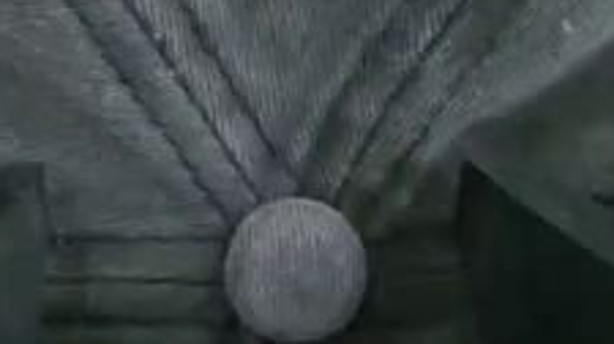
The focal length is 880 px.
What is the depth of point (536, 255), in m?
0.086
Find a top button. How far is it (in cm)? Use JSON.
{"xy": [296, 266], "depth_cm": 10.2}
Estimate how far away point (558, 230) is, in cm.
8.2
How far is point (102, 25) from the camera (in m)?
0.111
